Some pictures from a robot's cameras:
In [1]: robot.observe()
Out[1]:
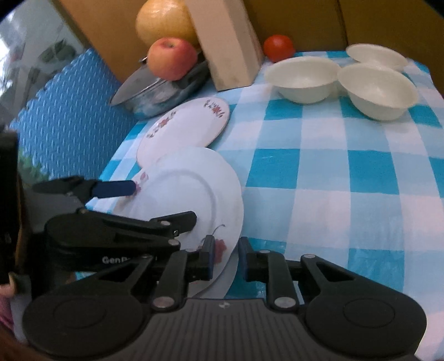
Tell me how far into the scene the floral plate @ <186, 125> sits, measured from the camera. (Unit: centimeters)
Roughly 33.8 centimetres
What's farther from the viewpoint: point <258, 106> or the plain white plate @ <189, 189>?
Point <258, 106>
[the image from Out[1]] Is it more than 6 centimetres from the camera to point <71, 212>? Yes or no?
Yes
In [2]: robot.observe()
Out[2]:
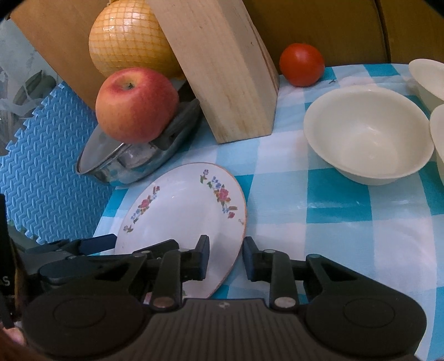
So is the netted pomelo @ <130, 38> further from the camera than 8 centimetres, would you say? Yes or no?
Yes
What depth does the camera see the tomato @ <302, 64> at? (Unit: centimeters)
Roughly 22.4 centimetres
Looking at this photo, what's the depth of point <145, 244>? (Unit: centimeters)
Roughly 22.1 centimetres
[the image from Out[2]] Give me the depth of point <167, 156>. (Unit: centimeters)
Roughly 28.5 centimetres
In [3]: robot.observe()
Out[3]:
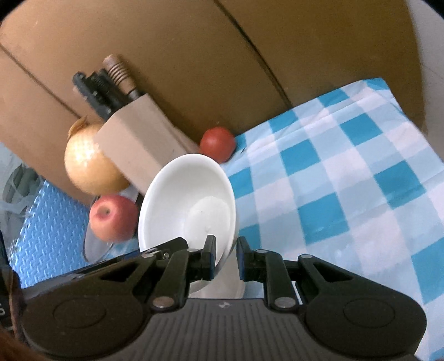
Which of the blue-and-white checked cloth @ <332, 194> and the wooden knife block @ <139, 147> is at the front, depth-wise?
The blue-and-white checked cloth
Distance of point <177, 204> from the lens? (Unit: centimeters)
Roughly 19.4 centimetres
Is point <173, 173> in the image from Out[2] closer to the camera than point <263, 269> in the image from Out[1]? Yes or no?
No
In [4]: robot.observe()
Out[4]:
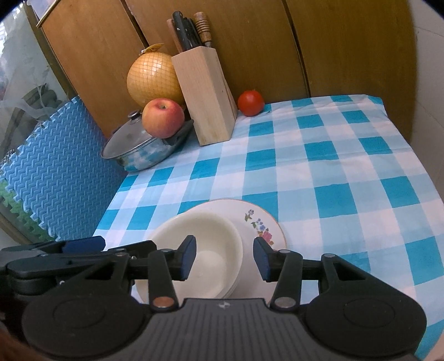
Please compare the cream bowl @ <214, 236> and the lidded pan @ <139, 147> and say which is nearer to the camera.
The cream bowl
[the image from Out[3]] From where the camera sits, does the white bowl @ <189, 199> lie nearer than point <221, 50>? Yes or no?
Yes
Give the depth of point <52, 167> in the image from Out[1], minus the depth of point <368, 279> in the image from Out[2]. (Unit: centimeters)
46.9 centimetres
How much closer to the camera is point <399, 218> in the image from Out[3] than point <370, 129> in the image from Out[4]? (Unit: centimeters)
16.4 centimetres
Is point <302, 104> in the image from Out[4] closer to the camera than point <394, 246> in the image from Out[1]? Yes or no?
No
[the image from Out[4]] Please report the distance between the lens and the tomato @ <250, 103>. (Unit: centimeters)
Roughly 46.8 centimetres
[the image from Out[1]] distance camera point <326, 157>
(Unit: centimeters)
Roughly 20.7 centimetres
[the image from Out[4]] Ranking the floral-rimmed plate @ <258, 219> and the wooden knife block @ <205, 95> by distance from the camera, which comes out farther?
The wooden knife block
